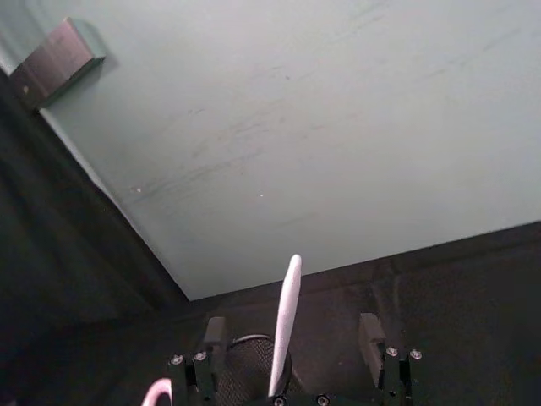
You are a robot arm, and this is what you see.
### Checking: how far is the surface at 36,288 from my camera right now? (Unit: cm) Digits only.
82.4

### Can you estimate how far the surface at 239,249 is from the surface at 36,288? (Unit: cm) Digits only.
51.5

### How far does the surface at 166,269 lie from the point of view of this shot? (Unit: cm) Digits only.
102.1

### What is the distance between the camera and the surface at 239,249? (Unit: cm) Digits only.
90.3

